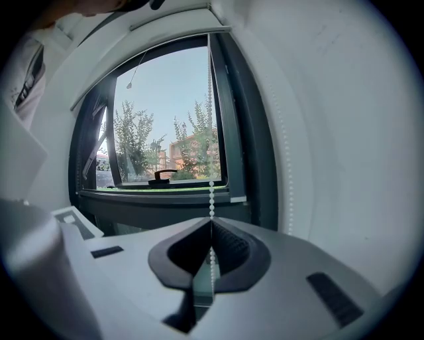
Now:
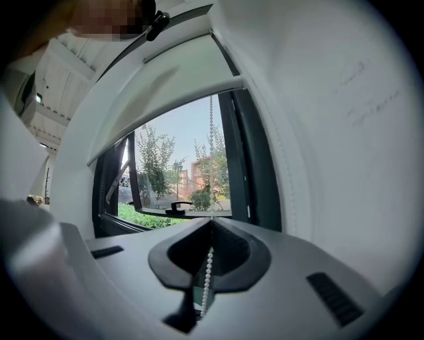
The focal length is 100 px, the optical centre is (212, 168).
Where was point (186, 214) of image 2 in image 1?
[171, 182]
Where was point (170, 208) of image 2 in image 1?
[153, 178]
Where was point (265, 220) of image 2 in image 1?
[263, 157]
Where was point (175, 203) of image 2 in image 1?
[158, 172]
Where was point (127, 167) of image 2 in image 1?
[105, 138]
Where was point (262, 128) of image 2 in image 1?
[257, 85]
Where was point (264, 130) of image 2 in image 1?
[259, 86]
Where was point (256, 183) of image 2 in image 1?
[252, 125]
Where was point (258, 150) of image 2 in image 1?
[253, 100]
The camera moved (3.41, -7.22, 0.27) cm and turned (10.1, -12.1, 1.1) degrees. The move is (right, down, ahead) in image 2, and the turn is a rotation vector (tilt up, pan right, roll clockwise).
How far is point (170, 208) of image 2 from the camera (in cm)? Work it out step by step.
Same point in image 1: (153, 178)
Lens distortion: too large to triangulate
Depth ≈ 50.0 cm
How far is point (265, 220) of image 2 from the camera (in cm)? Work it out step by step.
Same point in image 1: (263, 157)
Lens distortion: too large to triangulate
Depth ≈ 13.1 cm
